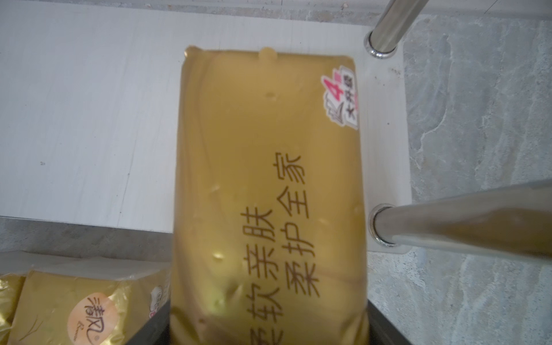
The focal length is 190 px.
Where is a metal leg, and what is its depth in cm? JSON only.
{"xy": [401, 12], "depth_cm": 15.0}
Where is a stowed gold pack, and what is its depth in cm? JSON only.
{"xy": [89, 302], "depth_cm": 13.5}
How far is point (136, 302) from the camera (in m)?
0.145
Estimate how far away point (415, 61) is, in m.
0.257
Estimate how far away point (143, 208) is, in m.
0.157
